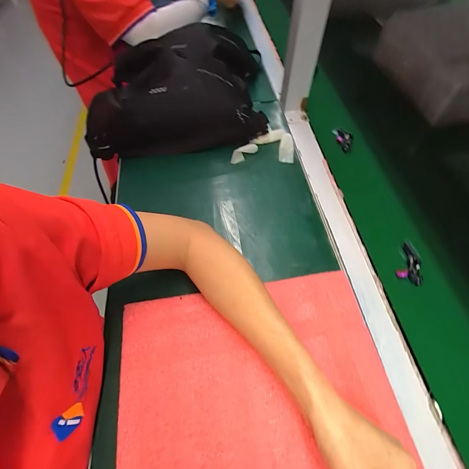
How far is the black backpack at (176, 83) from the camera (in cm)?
50.1
